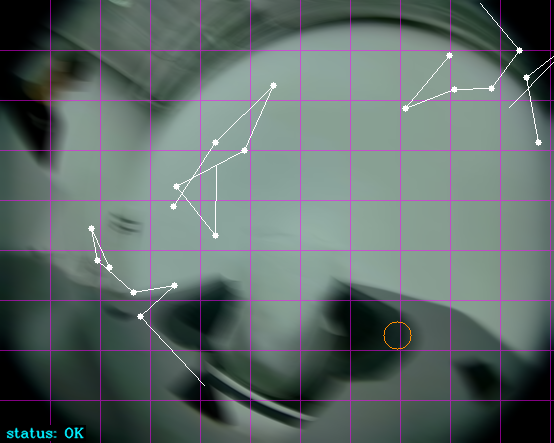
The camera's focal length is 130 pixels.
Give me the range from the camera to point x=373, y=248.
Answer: 12.9 cm
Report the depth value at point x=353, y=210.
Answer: 14.6 cm
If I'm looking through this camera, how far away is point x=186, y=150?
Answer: 37.8 cm
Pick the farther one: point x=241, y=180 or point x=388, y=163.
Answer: Point x=241, y=180
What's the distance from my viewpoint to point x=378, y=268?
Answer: 12.2 cm
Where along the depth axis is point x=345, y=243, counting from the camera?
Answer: 14.3 cm
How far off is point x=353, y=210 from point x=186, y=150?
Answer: 53.0 cm
